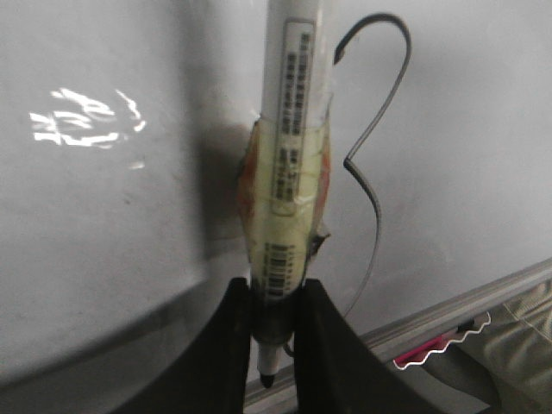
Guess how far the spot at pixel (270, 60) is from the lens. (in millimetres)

91 millimetres

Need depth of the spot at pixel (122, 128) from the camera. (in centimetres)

10.4 centimetres

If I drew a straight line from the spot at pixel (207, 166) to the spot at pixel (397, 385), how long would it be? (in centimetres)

7.6 centimetres

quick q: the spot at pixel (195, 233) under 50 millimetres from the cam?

no

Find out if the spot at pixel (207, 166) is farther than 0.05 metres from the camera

yes

